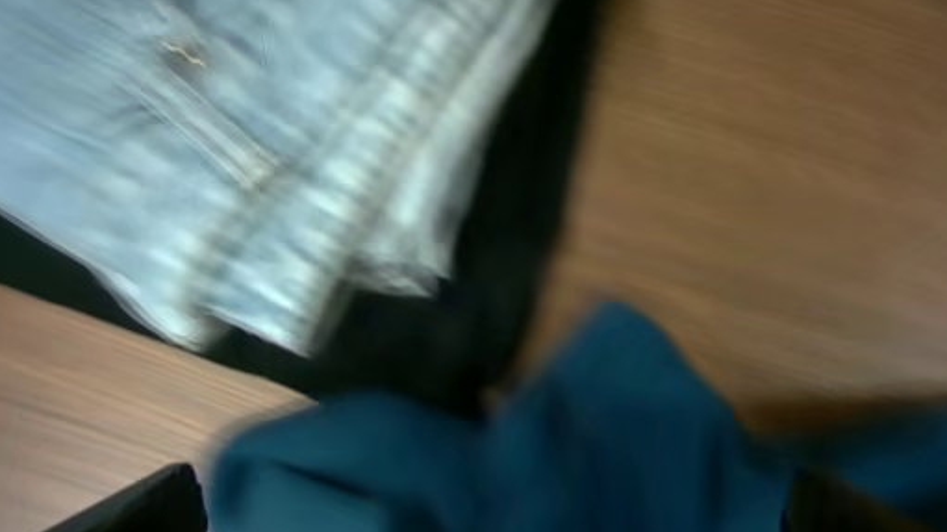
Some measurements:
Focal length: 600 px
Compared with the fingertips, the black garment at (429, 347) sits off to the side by 25mm to the left.
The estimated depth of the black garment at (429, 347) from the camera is 224mm.
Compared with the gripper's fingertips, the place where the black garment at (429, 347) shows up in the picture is higher.
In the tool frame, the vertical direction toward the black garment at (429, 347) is down.
